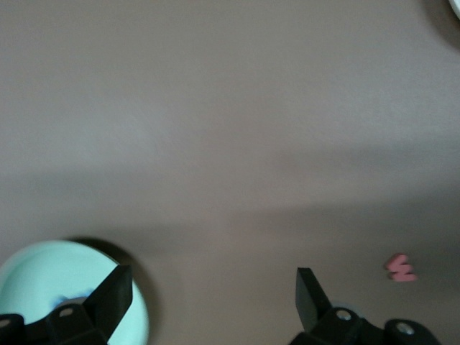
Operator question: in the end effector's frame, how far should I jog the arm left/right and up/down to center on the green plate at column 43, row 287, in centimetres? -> 24.2cm to the left and 10.5cm down.
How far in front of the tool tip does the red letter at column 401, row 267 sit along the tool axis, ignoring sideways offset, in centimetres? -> Approximately 17.2cm.
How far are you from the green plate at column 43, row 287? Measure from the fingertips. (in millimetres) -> Approximately 329mm.
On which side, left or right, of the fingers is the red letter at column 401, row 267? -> Right.
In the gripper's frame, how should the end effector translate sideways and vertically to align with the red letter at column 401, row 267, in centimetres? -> 21.9cm to the right and 6.7cm down.
